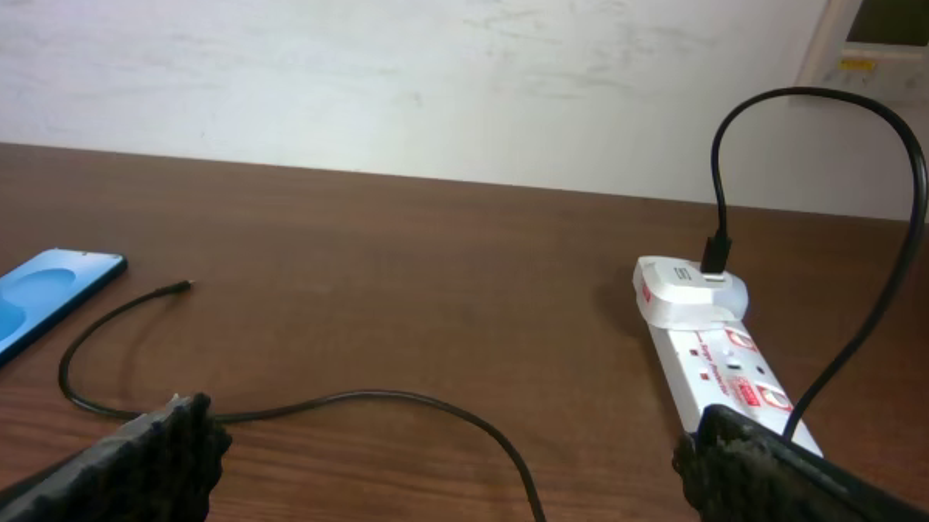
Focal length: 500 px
**Question:** left/right distance from the fingertips to the phone located at <17, 307>
(Unit: inches) Positive means right.
**Answer:** -13

**Question:** camera to the phone located at <17, 307> distance pls
(Unit: inches)
**Answer:** 14

